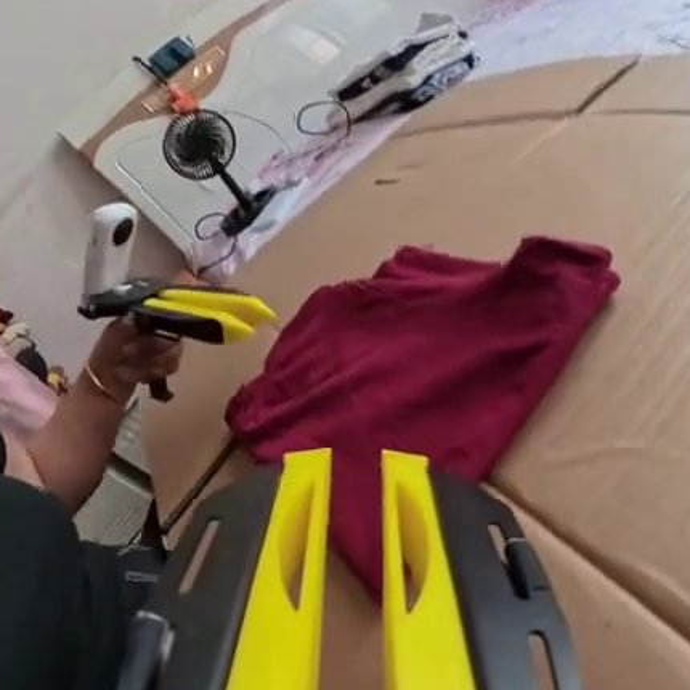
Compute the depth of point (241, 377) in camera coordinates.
69.3 cm

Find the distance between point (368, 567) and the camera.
30.6 cm

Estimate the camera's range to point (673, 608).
18.1 cm

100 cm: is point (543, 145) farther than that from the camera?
no

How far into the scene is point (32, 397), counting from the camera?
129.7 cm

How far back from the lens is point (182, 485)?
59.9 cm

